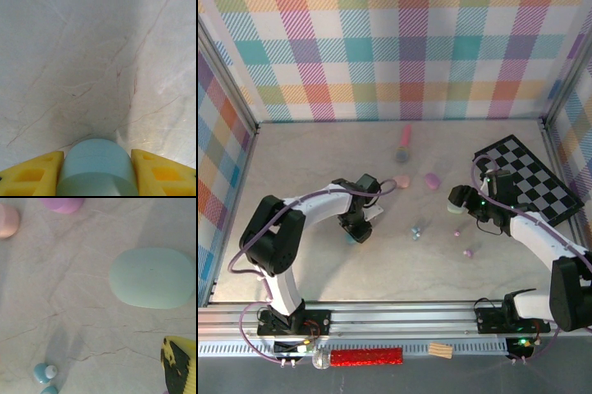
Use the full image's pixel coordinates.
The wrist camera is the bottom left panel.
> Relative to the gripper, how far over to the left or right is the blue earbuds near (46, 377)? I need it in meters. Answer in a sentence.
Measured sideways from the fingers, the position of the blue earbuds near (46, 377) is 0.032 meters left.
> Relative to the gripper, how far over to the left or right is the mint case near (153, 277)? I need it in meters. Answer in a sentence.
Measured sideways from the fingers, the position of the mint case near (153, 277) is 0.049 meters right.
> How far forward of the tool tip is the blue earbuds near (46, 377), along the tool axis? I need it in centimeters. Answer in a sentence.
Only counting the approach direction, the blue earbuds near (46, 377) is forward of the fingertip plane by 8.5 centimeters.
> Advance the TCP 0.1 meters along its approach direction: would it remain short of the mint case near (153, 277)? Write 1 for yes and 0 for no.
0
